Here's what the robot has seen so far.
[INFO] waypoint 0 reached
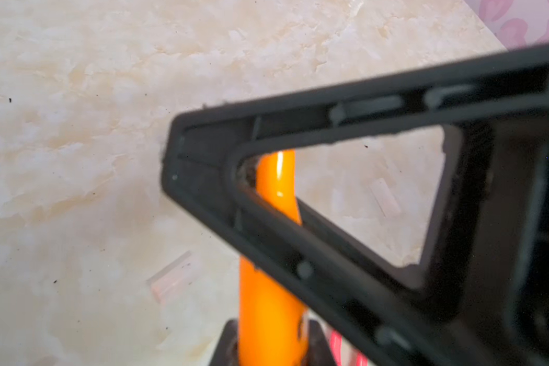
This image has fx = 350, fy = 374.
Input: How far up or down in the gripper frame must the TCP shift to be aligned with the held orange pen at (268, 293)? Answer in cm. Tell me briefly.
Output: Jog 2.7 cm up.
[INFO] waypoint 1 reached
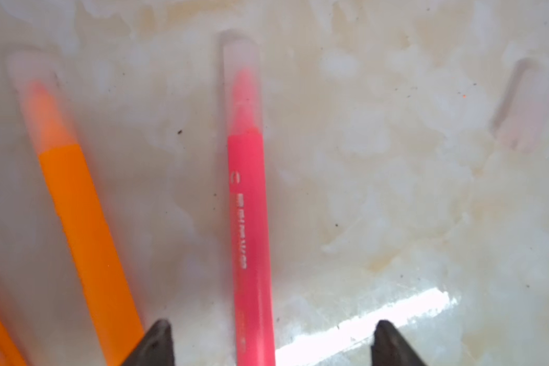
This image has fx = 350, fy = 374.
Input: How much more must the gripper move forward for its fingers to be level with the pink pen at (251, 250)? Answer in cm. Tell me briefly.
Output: 4.5 cm more.
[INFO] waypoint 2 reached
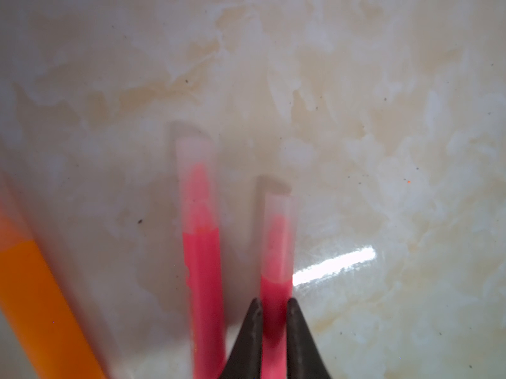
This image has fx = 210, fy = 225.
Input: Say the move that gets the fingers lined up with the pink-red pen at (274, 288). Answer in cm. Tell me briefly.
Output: Just 0.2 cm to the right and 0.1 cm up.
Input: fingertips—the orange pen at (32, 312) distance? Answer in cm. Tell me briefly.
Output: The gap is 9.2 cm.
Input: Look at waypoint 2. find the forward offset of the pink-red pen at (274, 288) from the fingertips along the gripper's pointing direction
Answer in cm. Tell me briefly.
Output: The pink-red pen at (274, 288) is 1.1 cm ahead.
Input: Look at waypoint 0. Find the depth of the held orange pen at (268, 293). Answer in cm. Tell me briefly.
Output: 7.4 cm.
